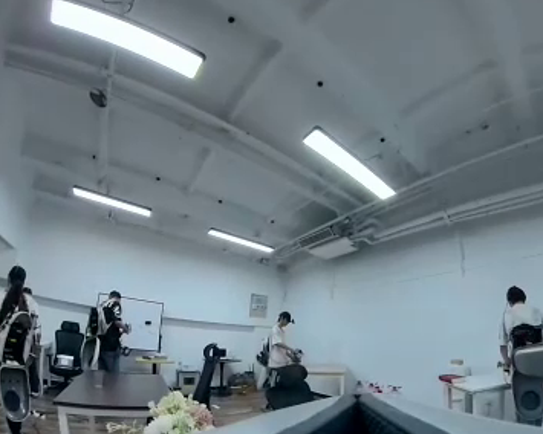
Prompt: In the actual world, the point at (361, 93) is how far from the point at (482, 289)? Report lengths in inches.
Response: 116.3

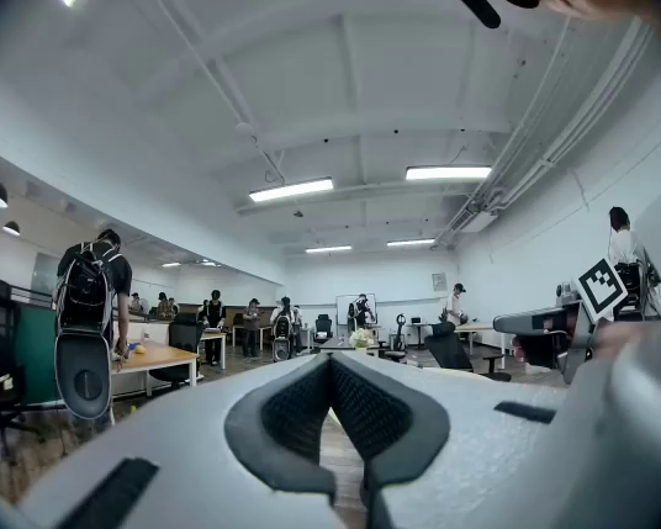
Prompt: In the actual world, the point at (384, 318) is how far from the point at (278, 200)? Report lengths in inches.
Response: 184.2

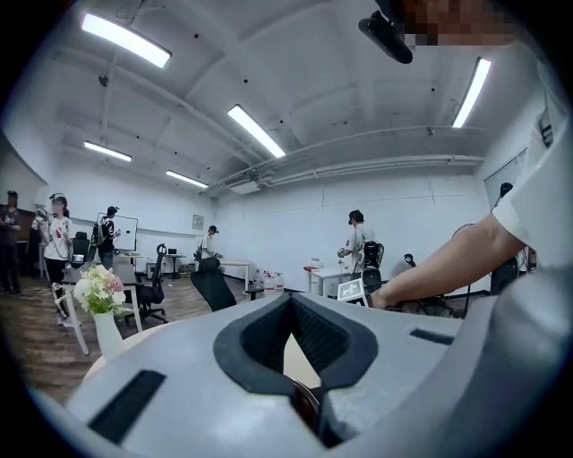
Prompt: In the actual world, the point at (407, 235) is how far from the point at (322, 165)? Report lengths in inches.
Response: 104.9

